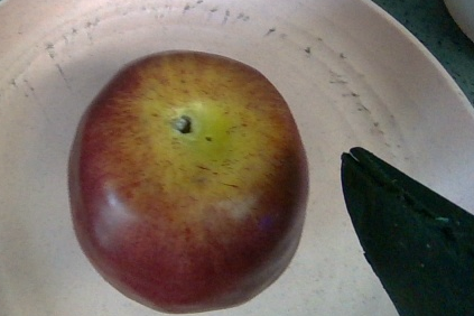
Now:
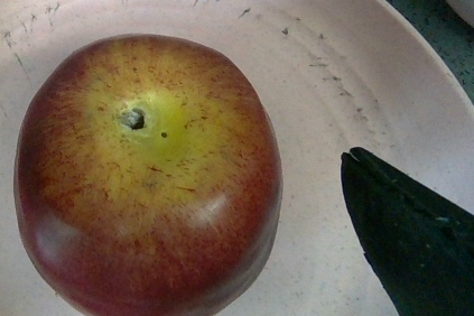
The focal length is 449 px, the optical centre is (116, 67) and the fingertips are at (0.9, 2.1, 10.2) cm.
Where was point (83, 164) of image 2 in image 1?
[141, 161]
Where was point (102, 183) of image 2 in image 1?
[158, 178]
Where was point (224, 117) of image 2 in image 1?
[262, 124]
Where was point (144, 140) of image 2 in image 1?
[192, 142]
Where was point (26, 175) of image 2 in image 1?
[87, 170]
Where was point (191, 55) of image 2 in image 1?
[231, 70]
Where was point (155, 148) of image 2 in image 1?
[202, 150]
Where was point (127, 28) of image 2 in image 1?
[160, 43]
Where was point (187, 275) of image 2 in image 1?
[230, 259]
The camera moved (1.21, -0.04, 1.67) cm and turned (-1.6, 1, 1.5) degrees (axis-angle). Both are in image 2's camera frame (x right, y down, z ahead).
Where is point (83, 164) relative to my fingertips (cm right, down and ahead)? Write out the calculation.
In image 1: (141, 161)
Lens distortion: small
Corrected for the turn = (141, 161) rotated by (1.6, -1, -1.5) degrees = (135, 147)
Parallax in x = 135 - 83 = 52 px
Pixels from centre = 135 - 116 = 19 px
Depth = (focal length * move right - pixels from centre * move ahead) / parallax = (449 * 1.21 - 19 * 1.67) / 52 = (543.29 - 31.73) / 52 = 511.56 / 52 = 9.8 cm
Right of the camera = (x - centre x) * depth / focal length = (83 - 116) * 9.8 / 449 = -0.7 cm
Down from the camera = (y - centre y) * depth / focal length = (164 - 67) * 9.8 / 449 = 2.1 cm
Offset = (right, down, depth) - fingertips = (-0.7, 2.1, 9.8) - (0.9, 2.1, 10.2) = (-1.6, 0.0, -0.4) cm
Between the fingers? yes
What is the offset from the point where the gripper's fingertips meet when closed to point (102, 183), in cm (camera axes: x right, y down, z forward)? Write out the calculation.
In image 1: (158, 178)
Lens distortion: small
Corrected for the turn = (158, 178) rotated by (1.6, -1, -1.5) degrees = (153, 164)
Parallax in x = 153 - 102 = 51 px
Pixels from centre = 153 - 116 = 37 px
Depth = (focal length * move right - pixels from centre * move ahead) / parallax = (449 * 1.21 - 37 * 1.67) / 51 = (543.29 - 61.79) / 51 = 481.5 / 51 = 9.4 cm
Right of the camera = (x - centre x) * depth / focal length = (102 - 116) * 9.4 / 449 = -0.3 cm
Down from the camera = (y - centre y) * depth / focal length = (183 - 67) * 9.4 / 449 = 2.4 cm
Offset = (right, down, depth) - fingertips = (-0.3, 2.4, 9.4) - (0.9, 2.1, 10.2) = (-1.2, 0.3, -0.8) cm
Between the fingers? yes
